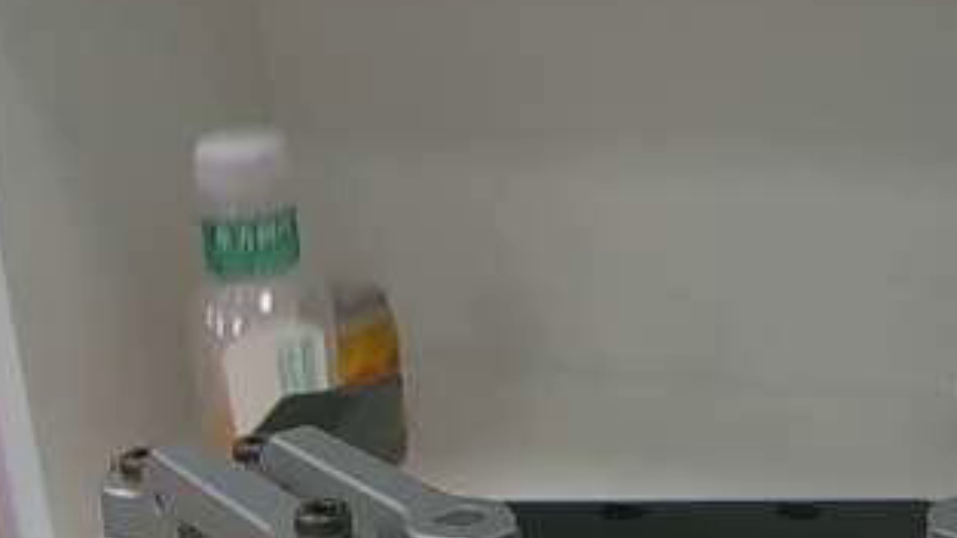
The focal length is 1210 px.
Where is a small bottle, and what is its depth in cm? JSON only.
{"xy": [261, 310], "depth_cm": 52.1}
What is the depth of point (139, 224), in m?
0.609
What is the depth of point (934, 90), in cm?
64.8
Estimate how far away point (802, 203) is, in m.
0.681
